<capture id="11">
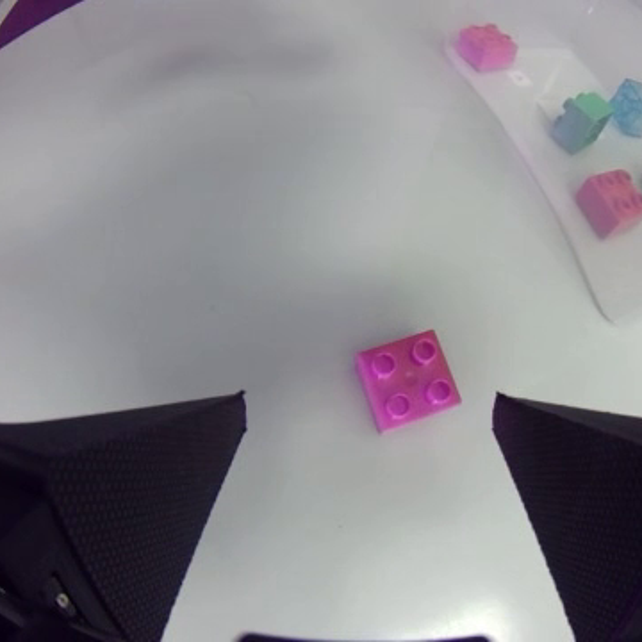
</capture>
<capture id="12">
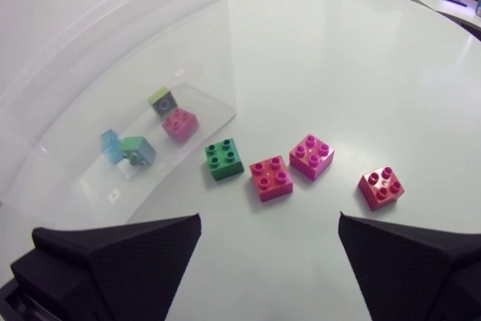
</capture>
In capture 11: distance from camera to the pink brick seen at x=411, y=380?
About 14.8 cm from the camera.
